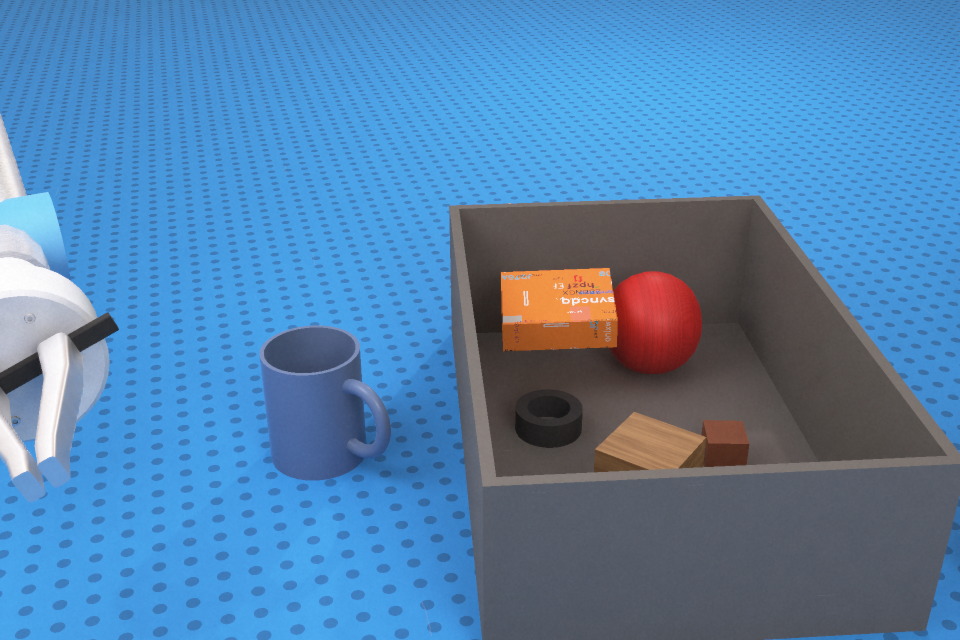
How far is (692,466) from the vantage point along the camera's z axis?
71.7 centimetres

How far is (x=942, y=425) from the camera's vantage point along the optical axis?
835 millimetres

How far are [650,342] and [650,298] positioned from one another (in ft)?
0.11

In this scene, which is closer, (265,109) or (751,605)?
(751,605)

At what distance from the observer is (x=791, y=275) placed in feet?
2.73

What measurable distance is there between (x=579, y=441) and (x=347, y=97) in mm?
897

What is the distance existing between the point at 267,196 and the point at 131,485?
535 mm

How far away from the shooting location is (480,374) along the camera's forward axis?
673mm

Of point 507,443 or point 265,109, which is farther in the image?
point 265,109

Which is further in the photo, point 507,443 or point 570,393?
point 570,393

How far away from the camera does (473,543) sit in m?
0.70

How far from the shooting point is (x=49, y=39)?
1867 millimetres

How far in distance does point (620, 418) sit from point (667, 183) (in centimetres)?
50.3

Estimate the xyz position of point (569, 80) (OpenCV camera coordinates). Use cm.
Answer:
(13.3, -35.5, 163.8)

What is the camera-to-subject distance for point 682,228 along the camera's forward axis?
924 millimetres

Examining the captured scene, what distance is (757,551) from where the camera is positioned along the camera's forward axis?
23.99 inches

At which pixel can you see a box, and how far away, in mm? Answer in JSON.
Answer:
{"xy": [558, 310], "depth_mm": 830}

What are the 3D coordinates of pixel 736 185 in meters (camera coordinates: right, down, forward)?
(0.294, -0.154, 1.266)
